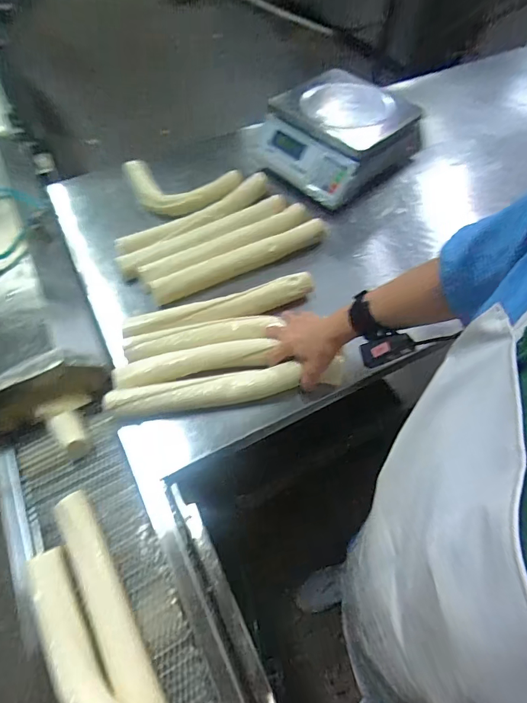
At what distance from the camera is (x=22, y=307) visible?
797 mm

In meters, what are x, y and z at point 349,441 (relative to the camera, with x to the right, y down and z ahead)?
(0.145, 0.152, 0.696)

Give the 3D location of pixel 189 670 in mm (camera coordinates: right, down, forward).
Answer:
(-93, 403, 524)

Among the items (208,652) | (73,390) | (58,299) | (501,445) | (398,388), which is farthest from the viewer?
(58,299)

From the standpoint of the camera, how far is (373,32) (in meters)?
1.878

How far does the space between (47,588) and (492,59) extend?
1731mm

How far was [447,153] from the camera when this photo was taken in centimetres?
107.0

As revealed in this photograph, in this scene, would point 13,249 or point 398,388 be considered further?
point 13,249

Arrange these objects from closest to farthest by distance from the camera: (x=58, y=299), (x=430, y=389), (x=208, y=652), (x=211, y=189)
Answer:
(x=430, y=389) → (x=208, y=652) → (x=58, y=299) → (x=211, y=189)

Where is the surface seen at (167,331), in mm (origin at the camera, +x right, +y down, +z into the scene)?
(-268, -55, 1155)

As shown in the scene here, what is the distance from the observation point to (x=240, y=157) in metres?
1.043

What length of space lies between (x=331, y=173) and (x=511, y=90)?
2.130 feet

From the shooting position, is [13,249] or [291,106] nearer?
[13,249]

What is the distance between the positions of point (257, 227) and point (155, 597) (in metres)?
0.701

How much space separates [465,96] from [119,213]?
0.999 metres

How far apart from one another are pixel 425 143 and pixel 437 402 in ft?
3.256

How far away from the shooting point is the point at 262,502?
67.9 cm

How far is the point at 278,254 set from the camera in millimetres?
877

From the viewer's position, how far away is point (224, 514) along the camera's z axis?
0.660 metres

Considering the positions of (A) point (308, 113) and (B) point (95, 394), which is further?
(A) point (308, 113)

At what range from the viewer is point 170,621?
1.841ft

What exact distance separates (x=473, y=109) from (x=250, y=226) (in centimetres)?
74.7

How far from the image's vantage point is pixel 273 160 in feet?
3.332
